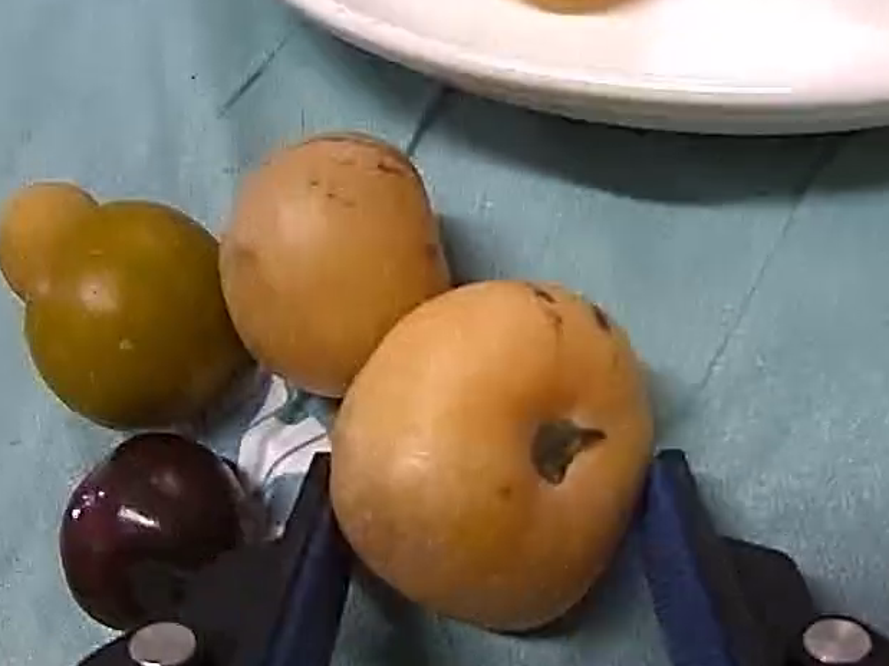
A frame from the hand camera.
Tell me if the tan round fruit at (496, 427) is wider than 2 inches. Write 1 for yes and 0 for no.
0

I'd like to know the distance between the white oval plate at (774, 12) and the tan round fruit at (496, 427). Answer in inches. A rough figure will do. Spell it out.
four inches

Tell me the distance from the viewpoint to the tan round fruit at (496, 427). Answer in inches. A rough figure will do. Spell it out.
four inches

